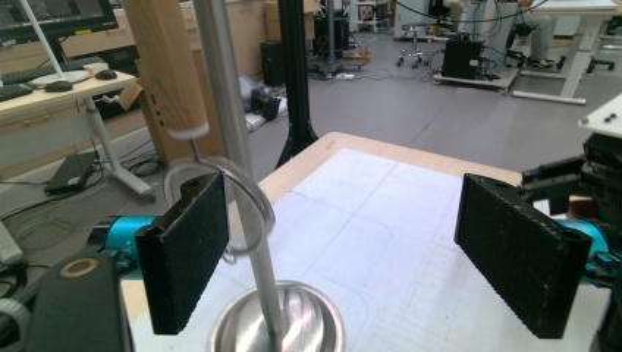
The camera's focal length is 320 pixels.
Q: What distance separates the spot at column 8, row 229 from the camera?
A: 1.516m
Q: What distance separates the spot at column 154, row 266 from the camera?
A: 0.066m
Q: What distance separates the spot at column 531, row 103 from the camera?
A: 2.644m
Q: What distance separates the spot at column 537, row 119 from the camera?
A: 2.379m
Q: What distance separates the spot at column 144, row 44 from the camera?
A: 0.126m
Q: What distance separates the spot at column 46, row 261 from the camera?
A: 1.329m
